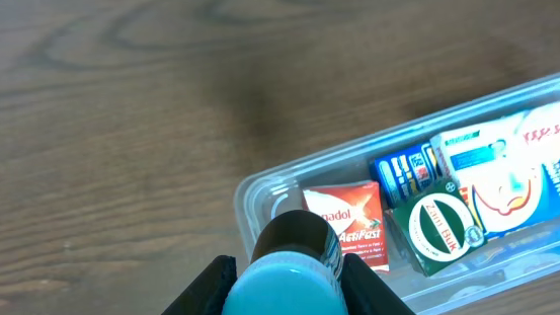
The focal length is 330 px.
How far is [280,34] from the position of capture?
0.367 metres

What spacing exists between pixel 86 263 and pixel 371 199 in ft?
0.937

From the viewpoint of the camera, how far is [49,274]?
32.6 centimetres

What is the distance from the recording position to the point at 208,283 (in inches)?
2.94

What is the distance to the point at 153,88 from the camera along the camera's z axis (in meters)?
0.358

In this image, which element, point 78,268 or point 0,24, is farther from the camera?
point 0,24

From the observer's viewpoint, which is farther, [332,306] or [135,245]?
[135,245]

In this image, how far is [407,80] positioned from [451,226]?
0.538 ft

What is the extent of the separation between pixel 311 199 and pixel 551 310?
0.852 ft

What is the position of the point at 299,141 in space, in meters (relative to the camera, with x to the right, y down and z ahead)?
(0.020, -0.017, 0.347)

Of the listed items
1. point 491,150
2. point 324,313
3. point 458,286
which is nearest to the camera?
point 324,313

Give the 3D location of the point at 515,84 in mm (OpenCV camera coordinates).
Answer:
(258, -80, 355)

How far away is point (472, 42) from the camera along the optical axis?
36.4 centimetres

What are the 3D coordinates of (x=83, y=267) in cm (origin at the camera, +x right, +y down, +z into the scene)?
(-19.6, 11.0, 32.7)

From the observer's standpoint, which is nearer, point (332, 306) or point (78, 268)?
point (332, 306)

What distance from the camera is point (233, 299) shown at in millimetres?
74

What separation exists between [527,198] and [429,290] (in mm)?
123

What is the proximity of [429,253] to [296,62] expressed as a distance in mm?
231

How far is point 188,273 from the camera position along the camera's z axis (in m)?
0.325

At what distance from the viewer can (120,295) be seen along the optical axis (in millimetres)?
322

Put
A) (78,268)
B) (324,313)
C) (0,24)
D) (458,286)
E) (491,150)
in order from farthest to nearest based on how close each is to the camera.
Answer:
(0,24) → (78,268) → (458,286) → (491,150) → (324,313)

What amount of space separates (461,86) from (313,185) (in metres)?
0.196

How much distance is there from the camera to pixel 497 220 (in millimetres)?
297
